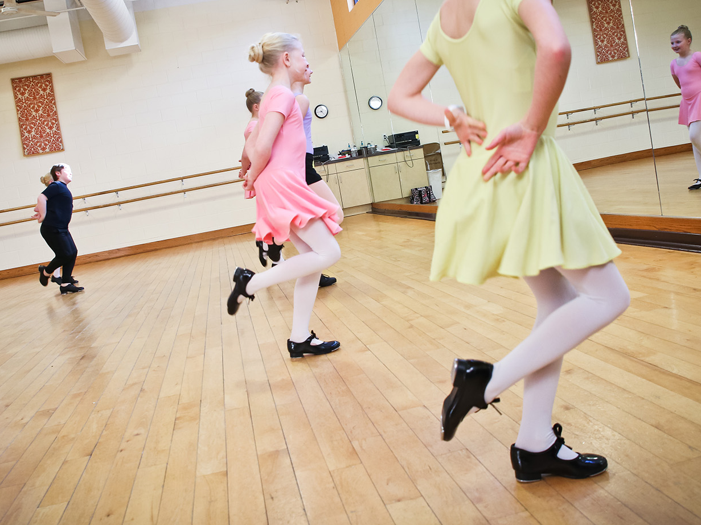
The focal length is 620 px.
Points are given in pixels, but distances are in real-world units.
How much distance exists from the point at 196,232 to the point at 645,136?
7490 millimetres

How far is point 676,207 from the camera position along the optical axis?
3382 millimetres

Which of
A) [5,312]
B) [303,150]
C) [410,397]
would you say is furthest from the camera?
[5,312]

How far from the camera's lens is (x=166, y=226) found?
383 inches

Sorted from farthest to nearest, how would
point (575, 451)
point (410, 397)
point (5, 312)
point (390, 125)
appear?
point (390, 125) → point (5, 312) → point (410, 397) → point (575, 451)

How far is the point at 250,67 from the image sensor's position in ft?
31.9

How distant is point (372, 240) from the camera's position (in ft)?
20.2

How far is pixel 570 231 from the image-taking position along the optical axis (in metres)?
1.04

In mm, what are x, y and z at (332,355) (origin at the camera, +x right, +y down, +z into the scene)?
(-74, 370, 2501)

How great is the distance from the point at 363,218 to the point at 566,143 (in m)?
5.08

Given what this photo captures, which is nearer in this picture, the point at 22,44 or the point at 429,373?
the point at 429,373

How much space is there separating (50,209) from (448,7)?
5.83 m

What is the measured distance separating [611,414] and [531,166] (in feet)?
2.59

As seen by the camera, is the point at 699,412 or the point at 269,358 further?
the point at 269,358

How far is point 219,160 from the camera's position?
983 centimetres

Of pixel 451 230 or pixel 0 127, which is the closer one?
pixel 451 230

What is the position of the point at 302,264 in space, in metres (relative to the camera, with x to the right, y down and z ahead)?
(-0.18, 0.01, 2.35)

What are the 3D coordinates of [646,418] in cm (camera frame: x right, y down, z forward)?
(68, 36, 149)

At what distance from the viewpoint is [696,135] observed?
327 cm

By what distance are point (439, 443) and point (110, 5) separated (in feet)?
24.9

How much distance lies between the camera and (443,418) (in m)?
1.15

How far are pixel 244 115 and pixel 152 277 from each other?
173 inches

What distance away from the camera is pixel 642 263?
10.1ft
